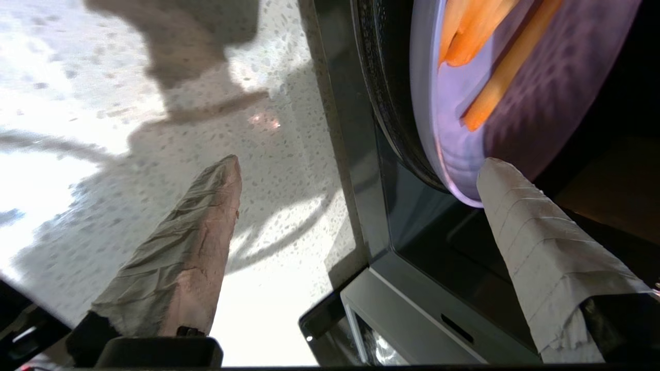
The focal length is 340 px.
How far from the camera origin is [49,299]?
16.5cm

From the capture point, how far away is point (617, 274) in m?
0.07

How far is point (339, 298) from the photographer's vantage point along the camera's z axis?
11.71 inches
